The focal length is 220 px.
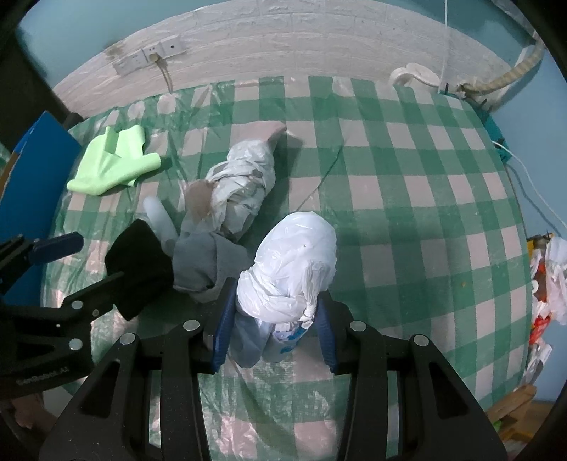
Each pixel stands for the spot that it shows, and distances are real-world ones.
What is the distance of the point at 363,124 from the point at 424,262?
0.506ft

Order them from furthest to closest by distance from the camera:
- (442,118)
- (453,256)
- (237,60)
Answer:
(237,60) → (442,118) → (453,256)

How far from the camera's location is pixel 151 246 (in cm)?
15.0

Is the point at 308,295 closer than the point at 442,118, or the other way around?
the point at 308,295

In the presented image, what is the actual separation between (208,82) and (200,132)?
2.261 feet

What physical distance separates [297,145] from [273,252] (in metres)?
0.144

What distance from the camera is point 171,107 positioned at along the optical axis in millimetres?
228

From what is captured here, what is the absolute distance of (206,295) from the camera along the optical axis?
0.454 ft

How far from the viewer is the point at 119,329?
0.153 m

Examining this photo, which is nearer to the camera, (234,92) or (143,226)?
(143,226)

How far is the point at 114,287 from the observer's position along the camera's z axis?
0.108 metres

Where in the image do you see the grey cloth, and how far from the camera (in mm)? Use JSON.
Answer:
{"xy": [201, 262], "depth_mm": 135}

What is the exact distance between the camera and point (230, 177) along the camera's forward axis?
0.152 metres

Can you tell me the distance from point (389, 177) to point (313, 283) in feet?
0.504

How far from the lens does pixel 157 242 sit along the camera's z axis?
0.513 ft

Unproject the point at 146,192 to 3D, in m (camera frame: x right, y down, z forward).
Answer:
(-0.136, -0.040, 0.203)

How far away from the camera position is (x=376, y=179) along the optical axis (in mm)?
189

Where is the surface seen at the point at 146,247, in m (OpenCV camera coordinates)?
(-0.098, 0.013, 0.148)
